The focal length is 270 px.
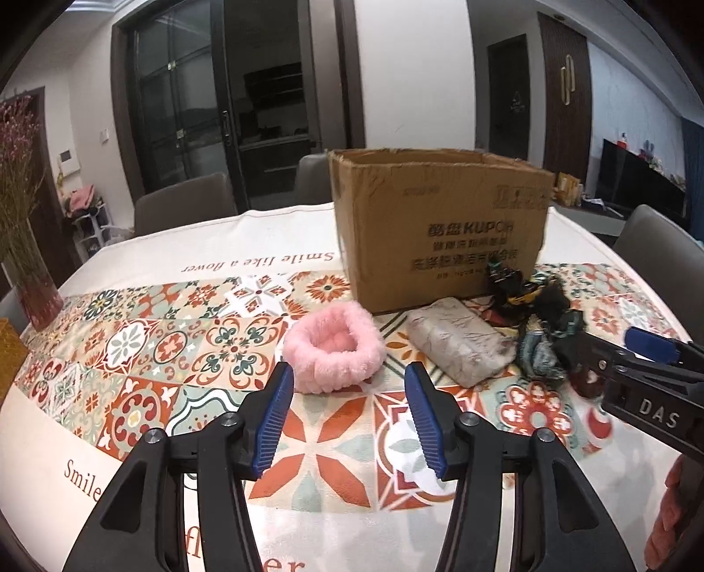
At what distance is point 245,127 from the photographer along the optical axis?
114.77 inches

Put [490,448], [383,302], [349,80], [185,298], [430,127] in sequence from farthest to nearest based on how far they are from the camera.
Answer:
1. [430,127]
2. [349,80]
3. [185,298]
4. [383,302]
5. [490,448]

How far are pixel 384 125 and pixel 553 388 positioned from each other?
4.436 ft

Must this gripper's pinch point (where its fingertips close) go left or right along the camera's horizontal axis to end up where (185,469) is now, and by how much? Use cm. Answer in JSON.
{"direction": "left", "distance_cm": 5.1}

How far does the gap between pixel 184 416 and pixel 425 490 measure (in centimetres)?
20.5

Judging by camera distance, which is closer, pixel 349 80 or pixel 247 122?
pixel 349 80

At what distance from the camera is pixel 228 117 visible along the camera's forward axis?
3.779 ft

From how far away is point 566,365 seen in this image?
0.167 m

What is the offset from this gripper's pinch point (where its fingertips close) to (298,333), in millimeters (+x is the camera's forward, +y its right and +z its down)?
(68, -37, -9)

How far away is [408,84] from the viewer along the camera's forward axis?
999 millimetres

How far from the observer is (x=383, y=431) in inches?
7.11

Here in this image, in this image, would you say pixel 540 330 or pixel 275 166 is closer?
pixel 540 330

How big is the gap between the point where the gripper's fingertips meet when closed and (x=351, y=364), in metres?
0.049

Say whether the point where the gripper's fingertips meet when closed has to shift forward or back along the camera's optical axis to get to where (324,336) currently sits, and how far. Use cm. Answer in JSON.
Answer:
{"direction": "forward", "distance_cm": 8.3}

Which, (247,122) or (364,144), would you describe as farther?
(247,122)

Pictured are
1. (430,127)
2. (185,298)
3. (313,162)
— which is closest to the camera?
(185,298)

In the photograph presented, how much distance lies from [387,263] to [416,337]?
0.072m

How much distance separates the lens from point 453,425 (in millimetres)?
75

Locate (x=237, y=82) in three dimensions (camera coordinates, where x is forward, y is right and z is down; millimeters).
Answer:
(2418, -1427, -2783)

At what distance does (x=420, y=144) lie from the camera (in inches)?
47.09

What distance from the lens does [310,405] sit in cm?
20.4

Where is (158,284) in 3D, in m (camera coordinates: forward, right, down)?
(0.382, -0.329, -0.026)

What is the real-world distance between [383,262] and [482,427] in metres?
0.187

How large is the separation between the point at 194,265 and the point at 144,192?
1624mm

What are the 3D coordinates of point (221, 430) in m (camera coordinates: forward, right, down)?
(0.068, -0.038, 0.040)

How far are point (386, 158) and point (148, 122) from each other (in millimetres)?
1831

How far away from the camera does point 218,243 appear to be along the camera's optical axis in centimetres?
48.4
